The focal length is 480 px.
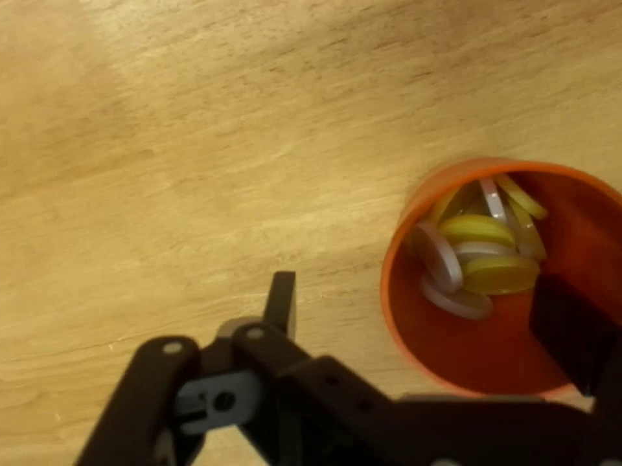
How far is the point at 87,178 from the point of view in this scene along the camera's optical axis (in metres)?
0.247

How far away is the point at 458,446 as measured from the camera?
2.98 inches

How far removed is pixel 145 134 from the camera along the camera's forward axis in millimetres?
235

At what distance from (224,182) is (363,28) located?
0.096m

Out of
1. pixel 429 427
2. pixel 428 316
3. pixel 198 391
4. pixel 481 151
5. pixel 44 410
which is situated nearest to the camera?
pixel 429 427

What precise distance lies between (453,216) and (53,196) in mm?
203

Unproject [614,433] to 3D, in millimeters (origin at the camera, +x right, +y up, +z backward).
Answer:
(49, -32, -75)

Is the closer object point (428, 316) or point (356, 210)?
point (428, 316)

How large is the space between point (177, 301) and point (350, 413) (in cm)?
19.6

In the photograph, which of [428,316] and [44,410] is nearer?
[428,316]

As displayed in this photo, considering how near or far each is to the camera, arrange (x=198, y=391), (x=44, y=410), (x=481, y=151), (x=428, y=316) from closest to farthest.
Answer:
1. (x=198, y=391)
2. (x=428, y=316)
3. (x=481, y=151)
4. (x=44, y=410)

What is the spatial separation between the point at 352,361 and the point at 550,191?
0.450 feet

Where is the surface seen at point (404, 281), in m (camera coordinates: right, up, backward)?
(0.034, -0.018, -0.173)

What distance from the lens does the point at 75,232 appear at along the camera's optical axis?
0.258 metres

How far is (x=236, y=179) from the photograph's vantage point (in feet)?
0.771

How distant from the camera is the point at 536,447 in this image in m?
0.082

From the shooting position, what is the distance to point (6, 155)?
0.249 meters

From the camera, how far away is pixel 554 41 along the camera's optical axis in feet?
0.638

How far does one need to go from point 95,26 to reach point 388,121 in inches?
5.55

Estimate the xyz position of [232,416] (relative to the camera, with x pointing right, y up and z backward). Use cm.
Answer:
(-1.9, -4.5, -11.7)

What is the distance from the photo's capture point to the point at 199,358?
0.366ft

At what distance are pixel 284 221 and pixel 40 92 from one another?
134mm

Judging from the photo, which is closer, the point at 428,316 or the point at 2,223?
the point at 428,316
